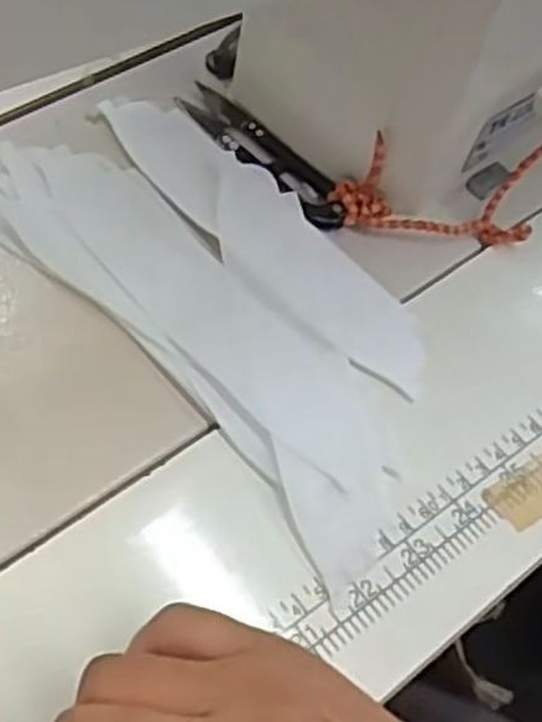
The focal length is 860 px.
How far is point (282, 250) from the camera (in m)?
0.359
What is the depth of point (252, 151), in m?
0.386
